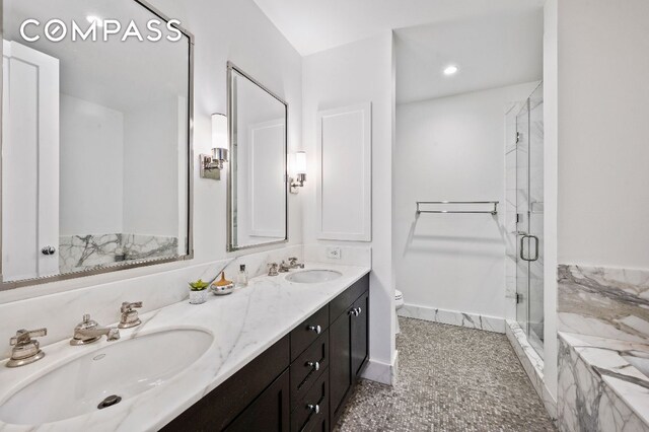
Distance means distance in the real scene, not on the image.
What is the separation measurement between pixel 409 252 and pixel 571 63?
2088mm

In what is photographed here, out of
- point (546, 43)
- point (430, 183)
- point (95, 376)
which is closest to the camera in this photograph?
point (95, 376)

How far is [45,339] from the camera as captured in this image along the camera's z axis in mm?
772

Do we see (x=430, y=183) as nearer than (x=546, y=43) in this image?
No

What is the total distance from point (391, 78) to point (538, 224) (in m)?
1.58

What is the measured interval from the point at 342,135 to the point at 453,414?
1995 millimetres

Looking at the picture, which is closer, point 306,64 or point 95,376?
point 95,376

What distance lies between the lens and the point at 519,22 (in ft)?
5.91

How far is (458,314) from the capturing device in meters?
2.81

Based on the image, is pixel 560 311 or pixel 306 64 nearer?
pixel 560 311

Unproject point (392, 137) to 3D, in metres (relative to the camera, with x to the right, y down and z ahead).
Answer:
(0.50, -0.58, 1.92)

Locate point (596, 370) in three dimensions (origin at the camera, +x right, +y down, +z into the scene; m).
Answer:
(1.17, 0.67, 1.13)

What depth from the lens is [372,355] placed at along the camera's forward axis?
1.95 metres

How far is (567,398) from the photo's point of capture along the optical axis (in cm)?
138

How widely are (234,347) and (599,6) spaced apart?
2.34m

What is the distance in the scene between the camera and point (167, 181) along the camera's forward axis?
1.16 metres

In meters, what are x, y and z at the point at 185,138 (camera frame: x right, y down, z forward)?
(-0.65, -0.36, 1.23)

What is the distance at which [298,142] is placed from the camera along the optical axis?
2.18 m

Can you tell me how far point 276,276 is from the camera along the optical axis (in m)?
1.69

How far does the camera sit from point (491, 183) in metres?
2.70

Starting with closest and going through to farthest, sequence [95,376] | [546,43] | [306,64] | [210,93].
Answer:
[95,376]
[210,93]
[546,43]
[306,64]

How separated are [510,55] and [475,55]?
11.2 inches

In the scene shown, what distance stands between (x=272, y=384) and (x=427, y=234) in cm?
252
